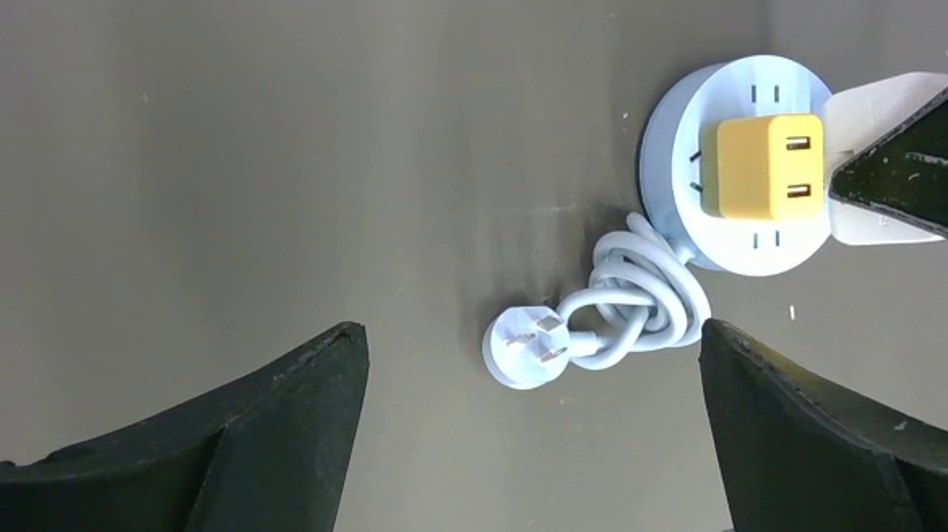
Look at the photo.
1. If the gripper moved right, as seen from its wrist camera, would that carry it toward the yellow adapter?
yes
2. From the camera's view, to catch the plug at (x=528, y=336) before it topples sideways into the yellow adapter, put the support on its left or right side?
right
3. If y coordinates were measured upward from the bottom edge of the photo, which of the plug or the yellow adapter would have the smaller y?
the plug
